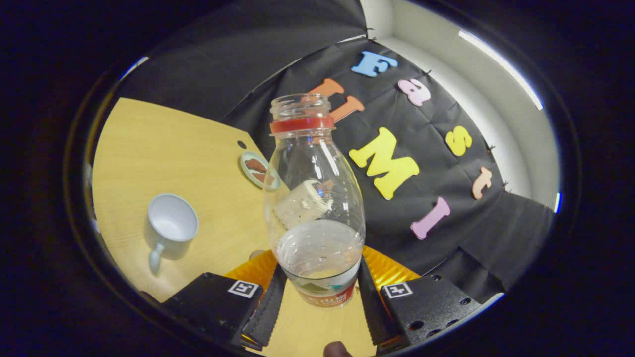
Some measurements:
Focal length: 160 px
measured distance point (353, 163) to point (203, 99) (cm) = 101
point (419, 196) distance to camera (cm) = 80
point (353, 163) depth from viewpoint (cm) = 83
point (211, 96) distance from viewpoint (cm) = 67
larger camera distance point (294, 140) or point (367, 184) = point (367, 184)
